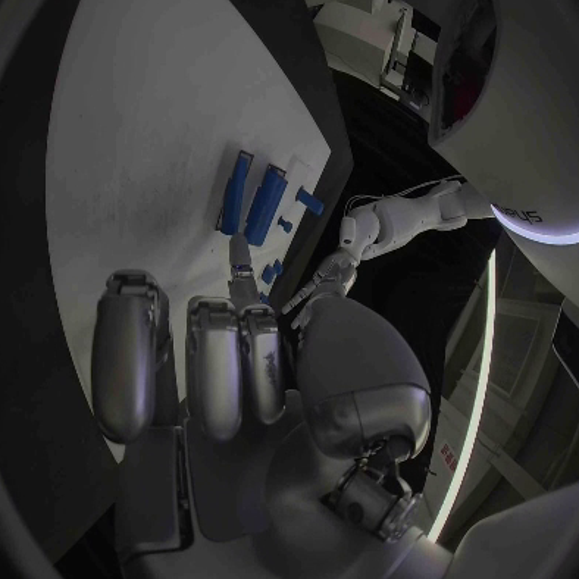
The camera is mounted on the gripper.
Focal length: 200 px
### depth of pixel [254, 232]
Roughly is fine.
Its depth is about 19 centimeters.

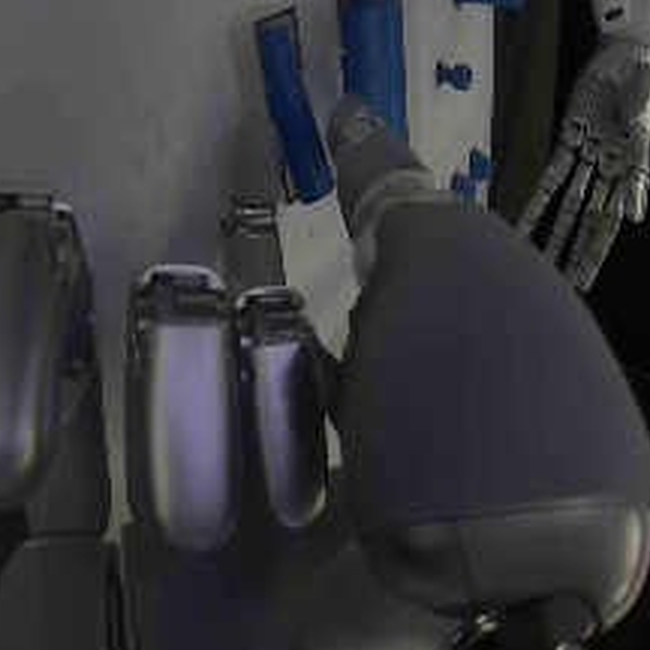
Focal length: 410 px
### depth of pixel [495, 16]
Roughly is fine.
Its depth is about 29 centimeters.

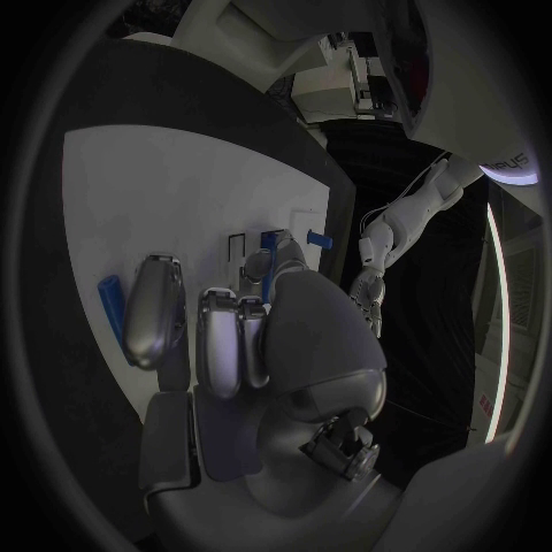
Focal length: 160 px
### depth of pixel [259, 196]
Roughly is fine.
Its depth is about 17 centimeters.

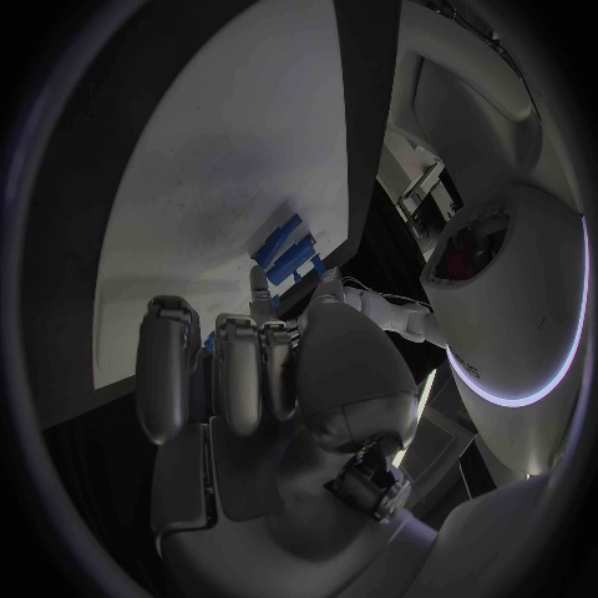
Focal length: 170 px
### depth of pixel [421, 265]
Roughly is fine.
Its depth is about 116 centimeters.

